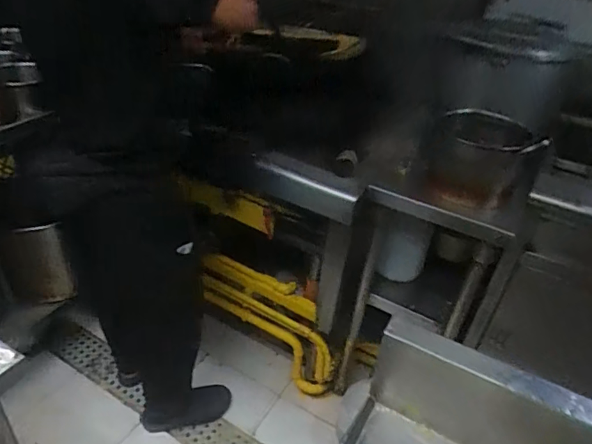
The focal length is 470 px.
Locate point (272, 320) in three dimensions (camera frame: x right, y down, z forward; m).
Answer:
(-0.075, 0.310, 1.483)

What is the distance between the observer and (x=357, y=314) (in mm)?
1354

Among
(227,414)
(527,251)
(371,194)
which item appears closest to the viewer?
(371,194)

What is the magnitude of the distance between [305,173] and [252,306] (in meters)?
0.549

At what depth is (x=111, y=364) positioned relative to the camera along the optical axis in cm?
156.9

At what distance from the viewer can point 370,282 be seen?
50.38 inches

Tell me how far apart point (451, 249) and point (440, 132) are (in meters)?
0.304

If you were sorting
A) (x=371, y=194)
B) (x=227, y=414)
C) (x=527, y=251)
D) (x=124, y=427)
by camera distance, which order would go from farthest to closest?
(x=227, y=414) → (x=124, y=427) → (x=527, y=251) → (x=371, y=194)

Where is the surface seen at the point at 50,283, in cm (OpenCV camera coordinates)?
(-73.0, 18.1, 140.1)

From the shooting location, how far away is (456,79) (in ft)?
4.125

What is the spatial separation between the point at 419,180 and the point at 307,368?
698 millimetres

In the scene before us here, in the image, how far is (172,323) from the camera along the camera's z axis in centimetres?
163.5

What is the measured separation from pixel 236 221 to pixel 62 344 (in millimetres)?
722

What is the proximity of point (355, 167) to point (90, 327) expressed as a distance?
1066mm

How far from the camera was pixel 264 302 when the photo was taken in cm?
145.6

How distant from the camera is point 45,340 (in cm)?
149.6

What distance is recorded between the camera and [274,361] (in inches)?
62.18

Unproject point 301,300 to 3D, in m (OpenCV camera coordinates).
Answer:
(0.016, 0.231, 1.392)

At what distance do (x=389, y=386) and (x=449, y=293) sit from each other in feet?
2.163

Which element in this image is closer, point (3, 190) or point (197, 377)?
point (3, 190)

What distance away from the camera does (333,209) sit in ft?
3.770

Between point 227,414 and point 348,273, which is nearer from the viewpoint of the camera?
point 348,273
